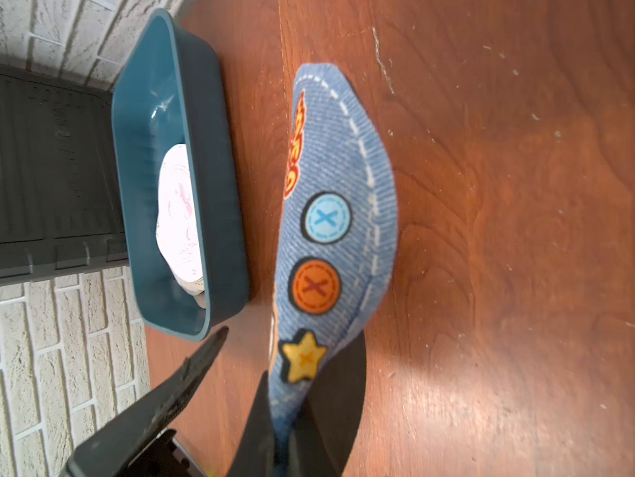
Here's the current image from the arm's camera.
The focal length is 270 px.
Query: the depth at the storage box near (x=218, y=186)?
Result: ~275 millimeters
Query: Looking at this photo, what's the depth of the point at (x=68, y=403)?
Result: ~545 millimeters
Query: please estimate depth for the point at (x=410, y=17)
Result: ~186 millimeters
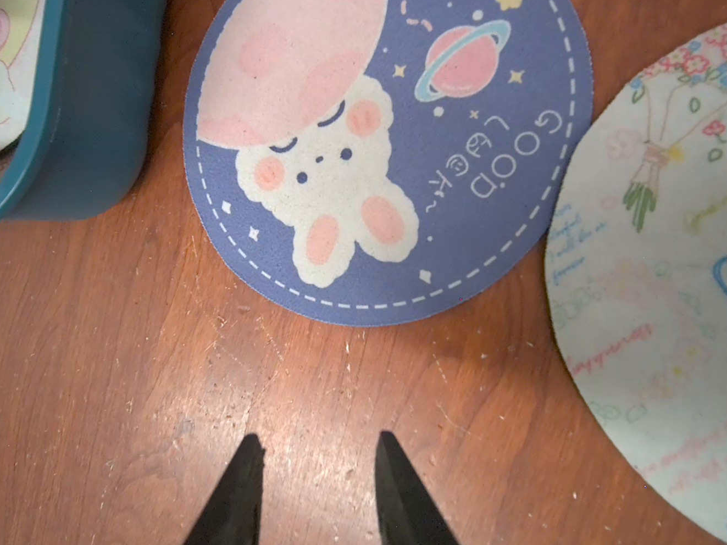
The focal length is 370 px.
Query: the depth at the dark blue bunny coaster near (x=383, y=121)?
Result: ~158 millimeters
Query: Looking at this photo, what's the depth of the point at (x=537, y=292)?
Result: ~153 millimeters
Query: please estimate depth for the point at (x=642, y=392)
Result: ~147 millimeters
